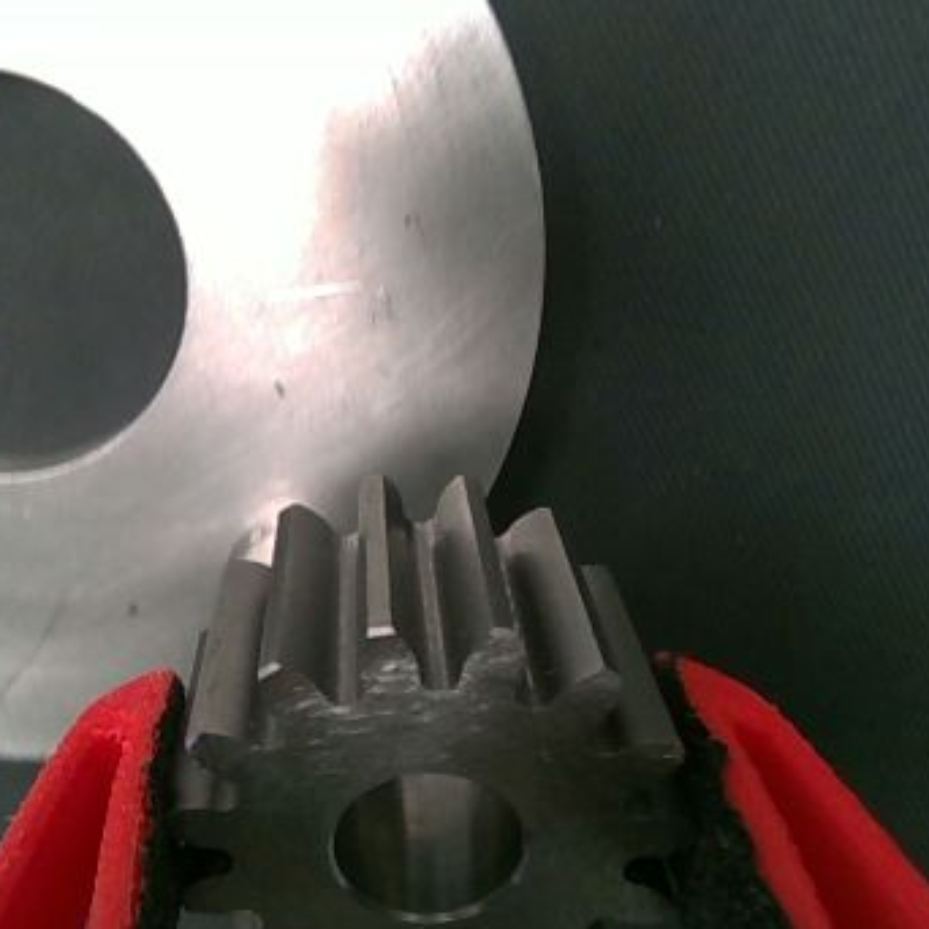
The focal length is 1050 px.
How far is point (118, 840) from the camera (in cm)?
7.1
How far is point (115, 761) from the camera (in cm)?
8.2
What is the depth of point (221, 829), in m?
0.081
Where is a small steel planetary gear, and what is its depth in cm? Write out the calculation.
Location: (433, 756)
Endpoints: (188, 748), (680, 748)
Span in pixels = 680 - 188 = 492 px
Actual span ≈ 3.7 cm
Distance from the camera = focal length × actual span / span in pixels = 1050 × 3.7 / 492 = 7.9 cm
